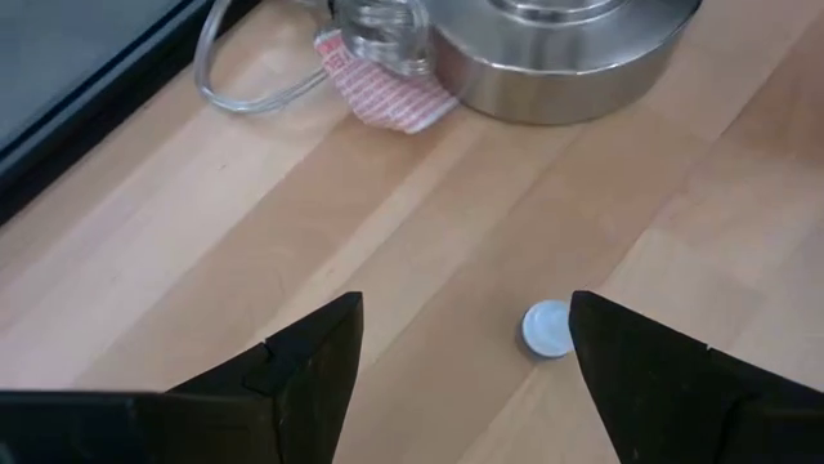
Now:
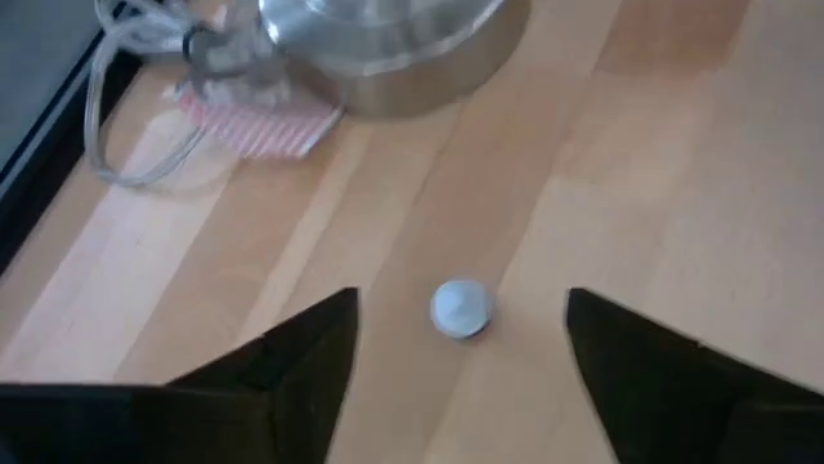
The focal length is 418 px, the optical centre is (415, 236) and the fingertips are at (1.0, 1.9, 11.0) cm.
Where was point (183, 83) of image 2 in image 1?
[328, 27]
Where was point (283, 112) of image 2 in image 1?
[412, 84]
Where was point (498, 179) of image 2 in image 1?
[598, 213]
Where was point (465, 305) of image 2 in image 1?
[556, 326]
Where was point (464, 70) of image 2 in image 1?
[589, 96]
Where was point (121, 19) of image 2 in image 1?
out of view
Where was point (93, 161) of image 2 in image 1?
[198, 75]
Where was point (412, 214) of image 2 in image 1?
[505, 221]
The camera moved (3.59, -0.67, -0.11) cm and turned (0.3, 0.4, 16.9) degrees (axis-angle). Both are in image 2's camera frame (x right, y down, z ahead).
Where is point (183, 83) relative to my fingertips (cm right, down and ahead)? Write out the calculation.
Same point in image 1: (328, 27)
Lens distortion: small
Without the rotation = (328, 27) rotated by (-0.3, -0.4, -16.9) degrees = (269, 64)
Disparity in x = 269 − 183 = 86 px
Pixels from centre = 269 − 415 = -146 px
Depth = (focal length × move right − pixels from centre × move ahead) / disparity = (418 × 3.59 − (-146) × (-0.11)) / 86 = (1500.62 − 16.06) / 86 = 1484.56 / 86 = 17.3 cm
Right of the camera ≈ -9.8 cm
Down from the camera ≈ -6.4 cm
Offset = (right, down, depth) − fingertips = (-9.8, -6.4, 17.3) − (1.0, 1.9, 11.0) = (-10.8, -8.3, 6.3) cm
Would closing now pinch that exact spot? no
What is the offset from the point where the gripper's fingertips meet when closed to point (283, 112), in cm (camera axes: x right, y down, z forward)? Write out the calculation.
Same point in image 1: (412, 84)
Lens distortion: small
Without the rotation = (412, 84) rotated by (-0.3, -0.4, -16.9) degrees = (365, 94)
Disparity in x = 365 − 283 = 82 px
Pixels from centre = 365 − 415 = -50 px
Depth = (focal length × move right − pixels from centre × move ahead) / disparity = (418 × 3.59 − (-50) × (-0.11)) / 82 = (1500.62 − 5.5) / 82 = 1495.12 / 82 = 18.2 cm
Right of the camera = (x − centre x) × depth / focal length = (283 − 415) × 18.2 / 418 = -5.7 cm
Down from the camera = (y − centre y) × depth / focal length = (112 − 236) × 18.2 / 418 = -5.4 cm
Offset = (right, down, depth) − fingertips = (-5.7, -5.4, 18.2) − (1.0, 1.9, 11.0) = (-6.7, -7.3, 7.2) cm
Would closing now pinch that exact spot? no
